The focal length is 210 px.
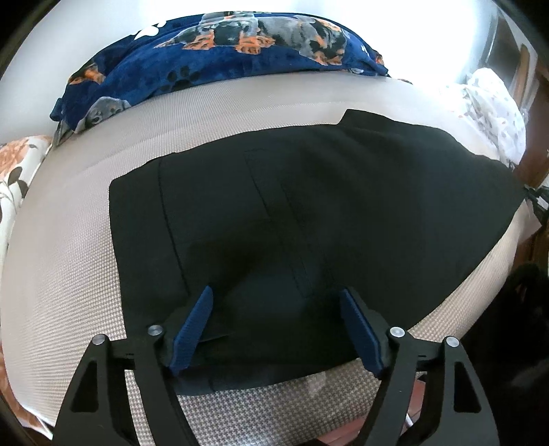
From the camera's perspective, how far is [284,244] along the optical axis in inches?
5.00

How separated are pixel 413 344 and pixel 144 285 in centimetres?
13.9

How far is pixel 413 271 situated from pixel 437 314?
1.86 inches

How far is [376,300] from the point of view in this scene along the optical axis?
0.388 ft

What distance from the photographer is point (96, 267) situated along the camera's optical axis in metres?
0.130

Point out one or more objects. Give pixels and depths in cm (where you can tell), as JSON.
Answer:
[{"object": "bed", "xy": [68, 258]}, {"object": "black pants", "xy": [308, 205], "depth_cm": 14.0}]

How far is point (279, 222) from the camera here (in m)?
0.132

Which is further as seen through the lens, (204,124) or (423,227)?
(204,124)

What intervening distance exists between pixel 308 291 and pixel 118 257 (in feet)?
0.396

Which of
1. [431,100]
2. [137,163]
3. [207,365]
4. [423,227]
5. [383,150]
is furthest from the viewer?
[431,100]

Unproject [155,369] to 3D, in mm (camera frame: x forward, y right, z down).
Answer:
(51, -40, 46)

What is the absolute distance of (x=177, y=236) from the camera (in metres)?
0.119

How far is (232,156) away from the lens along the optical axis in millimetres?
150

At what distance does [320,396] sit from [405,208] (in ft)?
0.500

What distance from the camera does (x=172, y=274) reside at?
0.362 feet

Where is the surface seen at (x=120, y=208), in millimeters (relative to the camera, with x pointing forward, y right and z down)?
(119, -109, -17)

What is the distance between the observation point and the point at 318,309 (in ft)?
0.370

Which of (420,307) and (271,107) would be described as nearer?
(420,307)
